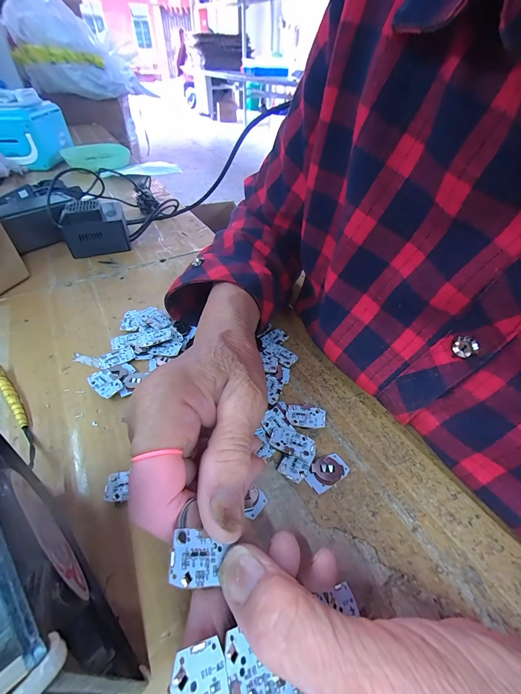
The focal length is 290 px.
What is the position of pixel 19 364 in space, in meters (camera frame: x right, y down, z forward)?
(-0.215, 0.016, 0.262)

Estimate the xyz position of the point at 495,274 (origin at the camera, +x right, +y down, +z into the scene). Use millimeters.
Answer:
(117, -36, 145)

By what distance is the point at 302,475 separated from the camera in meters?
0.19

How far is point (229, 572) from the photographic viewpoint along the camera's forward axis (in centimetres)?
10.9

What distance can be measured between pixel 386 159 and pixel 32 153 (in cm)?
77.2

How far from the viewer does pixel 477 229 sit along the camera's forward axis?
151 millimetres

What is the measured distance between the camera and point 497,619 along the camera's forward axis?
0.15 metres

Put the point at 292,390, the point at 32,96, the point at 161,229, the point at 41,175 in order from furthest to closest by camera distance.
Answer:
1. the point at 41,175
2. the point at 32,96
3. the point at 161,229
4. the point at 292,390

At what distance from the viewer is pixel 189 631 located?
10.0cm

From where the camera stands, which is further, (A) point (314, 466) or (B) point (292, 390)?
(B) point (292, 390)

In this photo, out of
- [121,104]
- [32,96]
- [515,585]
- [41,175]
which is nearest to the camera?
[515,585]

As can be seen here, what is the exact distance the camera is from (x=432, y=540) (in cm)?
17.4

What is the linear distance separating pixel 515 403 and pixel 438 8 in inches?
7.60

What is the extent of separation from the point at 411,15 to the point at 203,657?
266 mm

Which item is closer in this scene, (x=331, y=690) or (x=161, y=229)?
(x=331, y=690)

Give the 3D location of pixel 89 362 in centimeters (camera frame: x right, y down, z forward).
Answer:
(-15.5, 1.4, 26.6)

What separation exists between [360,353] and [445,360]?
5.6cm

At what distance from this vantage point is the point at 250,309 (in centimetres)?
22.6

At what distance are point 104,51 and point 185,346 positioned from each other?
125.7 cm

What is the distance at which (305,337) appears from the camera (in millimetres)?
298

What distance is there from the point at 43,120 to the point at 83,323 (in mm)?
633

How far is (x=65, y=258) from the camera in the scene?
39.1 cm

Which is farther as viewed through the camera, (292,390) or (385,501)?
(292,390)
